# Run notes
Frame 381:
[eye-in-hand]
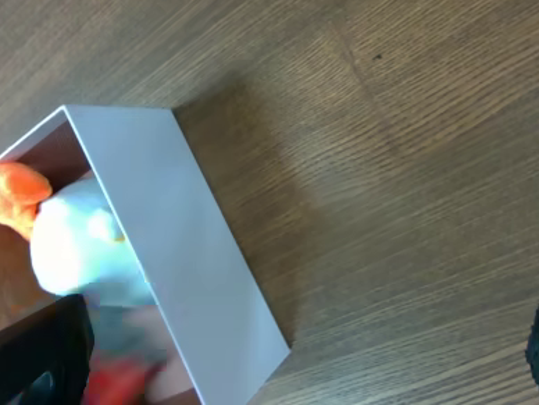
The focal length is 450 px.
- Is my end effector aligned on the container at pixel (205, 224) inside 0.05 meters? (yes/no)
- no
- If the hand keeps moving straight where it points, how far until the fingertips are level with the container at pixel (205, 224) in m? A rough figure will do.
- 0.18 meters
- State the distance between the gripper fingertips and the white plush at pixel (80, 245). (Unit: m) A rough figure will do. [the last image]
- 0.24 meters
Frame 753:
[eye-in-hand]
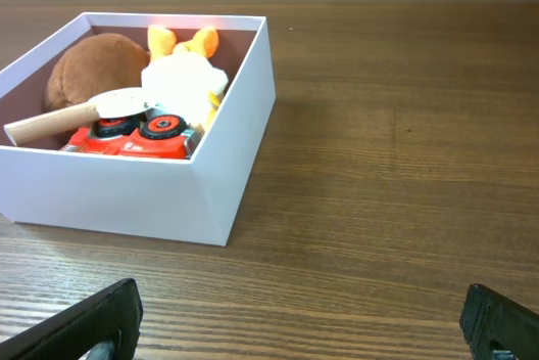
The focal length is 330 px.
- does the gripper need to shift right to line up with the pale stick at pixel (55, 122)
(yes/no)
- no
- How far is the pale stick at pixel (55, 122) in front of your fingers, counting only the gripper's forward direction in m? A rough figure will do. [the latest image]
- 0.17 meters
